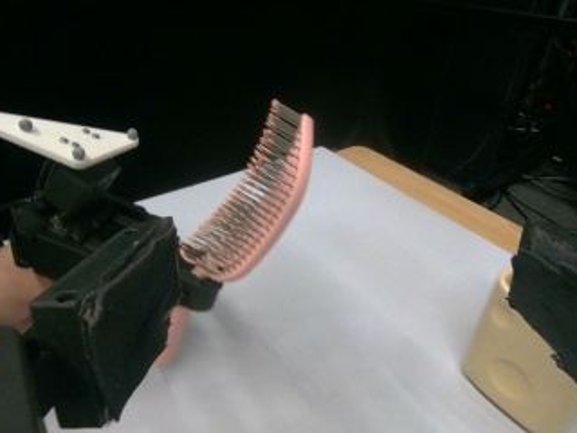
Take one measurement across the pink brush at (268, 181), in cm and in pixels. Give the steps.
Actual span ≈ 11.7 cm
Edge pixels: (207, 277), (309, 118)
Span in the image = √((309 - 207)² + (277 - 118)²) = 189 px
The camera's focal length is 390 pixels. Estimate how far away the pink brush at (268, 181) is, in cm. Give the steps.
Depth = focal length · actual span / span in the image = 390 · 11.7 / 189 = 24.1 cm
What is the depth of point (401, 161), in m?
1.667
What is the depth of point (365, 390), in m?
0.321
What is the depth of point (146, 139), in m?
1.081
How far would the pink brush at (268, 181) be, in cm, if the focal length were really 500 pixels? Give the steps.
Depth = focal length · actual span / span in the image = 500 · 11.7 / 189 = 31.0 cm
